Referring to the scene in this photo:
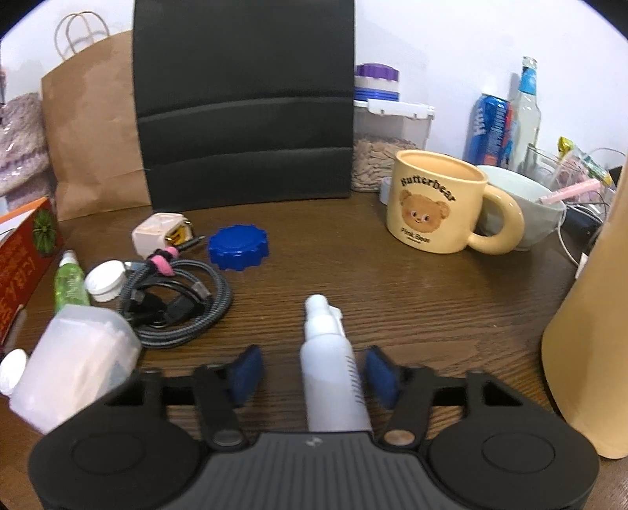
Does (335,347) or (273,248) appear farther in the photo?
(273,248)

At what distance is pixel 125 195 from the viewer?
1.113ft

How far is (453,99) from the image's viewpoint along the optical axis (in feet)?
1.241

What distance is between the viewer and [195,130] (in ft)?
0.908

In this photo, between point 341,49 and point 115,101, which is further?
point 115,101

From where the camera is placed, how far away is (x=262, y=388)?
0.508ft

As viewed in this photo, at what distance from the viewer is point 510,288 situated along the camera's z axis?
0.223m

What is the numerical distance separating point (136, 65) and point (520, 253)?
487 millimetres

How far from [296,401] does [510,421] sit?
0.116 metres

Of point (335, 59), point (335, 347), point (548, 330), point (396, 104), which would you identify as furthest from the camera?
point (396, 104)

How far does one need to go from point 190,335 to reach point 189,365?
0.067 ft

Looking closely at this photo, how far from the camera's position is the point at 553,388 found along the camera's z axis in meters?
0.134

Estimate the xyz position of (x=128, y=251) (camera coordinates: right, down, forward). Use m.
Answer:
(-0.200, -0.035, 0.266)

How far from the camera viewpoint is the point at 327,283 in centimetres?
22.7

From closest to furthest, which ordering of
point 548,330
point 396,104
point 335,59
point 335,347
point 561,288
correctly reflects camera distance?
point 335,347 < point 548,330 < point 561,288 < point 335,59 < point 396,104

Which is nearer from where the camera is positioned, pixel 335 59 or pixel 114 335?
pixel 114 335

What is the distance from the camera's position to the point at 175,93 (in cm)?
24.7

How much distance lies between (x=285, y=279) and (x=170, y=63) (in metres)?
0.275

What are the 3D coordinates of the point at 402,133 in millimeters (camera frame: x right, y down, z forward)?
(108, -187, 317)

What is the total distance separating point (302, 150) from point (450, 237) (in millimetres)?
189

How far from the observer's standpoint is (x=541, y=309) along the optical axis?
20.2cm

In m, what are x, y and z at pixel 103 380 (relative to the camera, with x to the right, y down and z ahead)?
(-0.112, 0.051, 0.118)

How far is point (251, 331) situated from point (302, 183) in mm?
212
